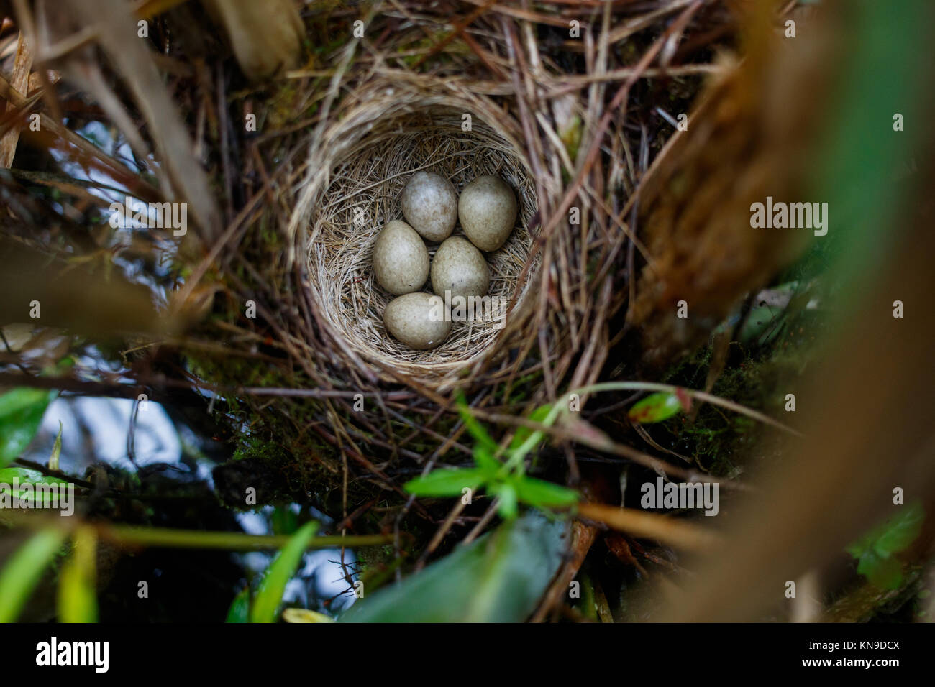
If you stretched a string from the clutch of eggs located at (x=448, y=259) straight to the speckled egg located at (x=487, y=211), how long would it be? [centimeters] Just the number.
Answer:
1.7
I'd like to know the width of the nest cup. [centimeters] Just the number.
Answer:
5.7
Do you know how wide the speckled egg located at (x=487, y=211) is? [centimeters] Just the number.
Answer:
1.4
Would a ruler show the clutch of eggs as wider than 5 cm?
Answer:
No
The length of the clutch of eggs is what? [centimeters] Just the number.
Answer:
4.7
